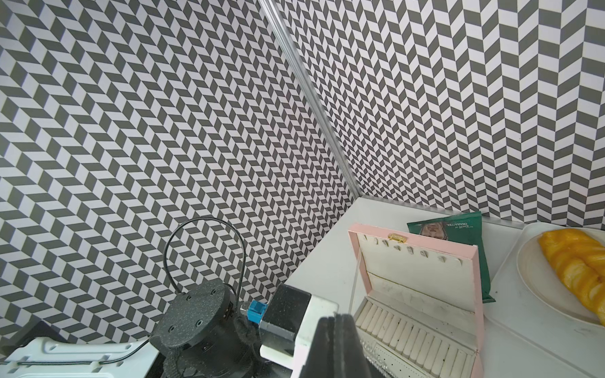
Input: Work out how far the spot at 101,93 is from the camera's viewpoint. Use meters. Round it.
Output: 0.52 m
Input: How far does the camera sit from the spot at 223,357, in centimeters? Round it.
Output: 20 cm
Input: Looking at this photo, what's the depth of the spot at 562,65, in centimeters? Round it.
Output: 32 cm
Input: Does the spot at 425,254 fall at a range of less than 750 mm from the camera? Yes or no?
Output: yes
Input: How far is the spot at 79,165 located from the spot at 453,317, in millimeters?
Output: 783 mm
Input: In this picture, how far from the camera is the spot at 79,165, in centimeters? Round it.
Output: 52 cm
